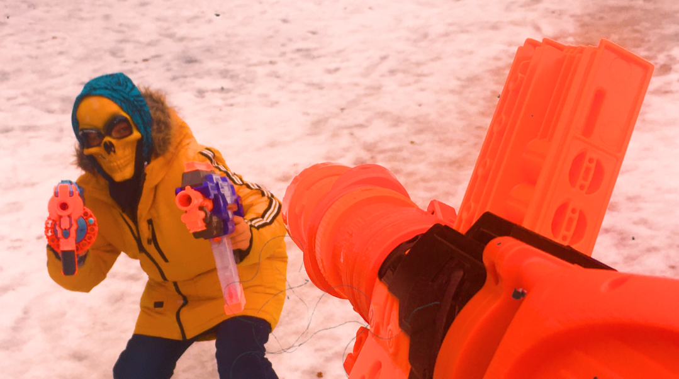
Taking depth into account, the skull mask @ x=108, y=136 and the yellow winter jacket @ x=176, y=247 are thirty-six centimetres apart.
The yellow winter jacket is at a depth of one hundred forty-two centimetres.
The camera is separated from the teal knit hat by one hundred twenty-eight centimetres.
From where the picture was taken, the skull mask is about one hundred twenty-seven centimetres away.
